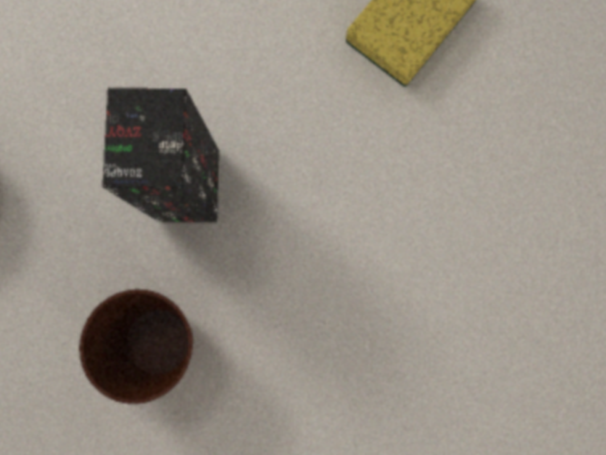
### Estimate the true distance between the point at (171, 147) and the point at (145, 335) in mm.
213

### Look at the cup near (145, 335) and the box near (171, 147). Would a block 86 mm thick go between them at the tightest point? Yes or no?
No

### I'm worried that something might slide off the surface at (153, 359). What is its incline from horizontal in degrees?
0

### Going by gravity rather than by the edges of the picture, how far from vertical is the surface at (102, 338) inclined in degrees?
9

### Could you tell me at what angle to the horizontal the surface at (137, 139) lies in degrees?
0

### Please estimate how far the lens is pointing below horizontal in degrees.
83

